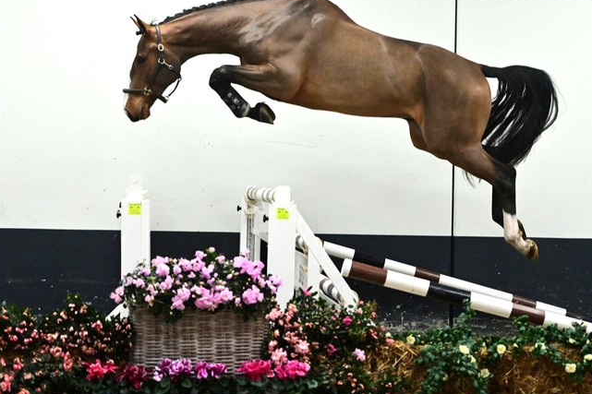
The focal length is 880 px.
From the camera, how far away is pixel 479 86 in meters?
4.74

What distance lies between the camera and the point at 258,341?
3.42m

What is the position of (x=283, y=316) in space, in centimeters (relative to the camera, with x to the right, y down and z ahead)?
(-5, 48, 355)

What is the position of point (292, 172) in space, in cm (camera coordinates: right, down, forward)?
(-2, -13, 477)

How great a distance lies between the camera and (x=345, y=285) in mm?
3817

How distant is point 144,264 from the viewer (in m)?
3.53

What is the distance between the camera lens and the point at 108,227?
4.74 metres

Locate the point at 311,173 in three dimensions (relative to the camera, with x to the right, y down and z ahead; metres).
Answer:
(0.08, -0.13, 4.77)

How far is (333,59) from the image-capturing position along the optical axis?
459 cm

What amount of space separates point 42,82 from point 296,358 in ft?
7.28

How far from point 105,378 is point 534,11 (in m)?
3.02

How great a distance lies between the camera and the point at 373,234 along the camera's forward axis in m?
4.81

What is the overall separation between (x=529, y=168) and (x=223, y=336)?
224cm

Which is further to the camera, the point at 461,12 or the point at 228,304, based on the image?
the point at 461,12

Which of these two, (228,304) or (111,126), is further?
(111,126)

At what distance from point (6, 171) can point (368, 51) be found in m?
2.02

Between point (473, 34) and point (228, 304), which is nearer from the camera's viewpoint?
point (228, 304)

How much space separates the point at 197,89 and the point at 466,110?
1.44m

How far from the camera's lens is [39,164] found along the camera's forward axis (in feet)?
15.4

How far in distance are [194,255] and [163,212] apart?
29cm

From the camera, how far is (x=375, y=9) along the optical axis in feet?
15.6
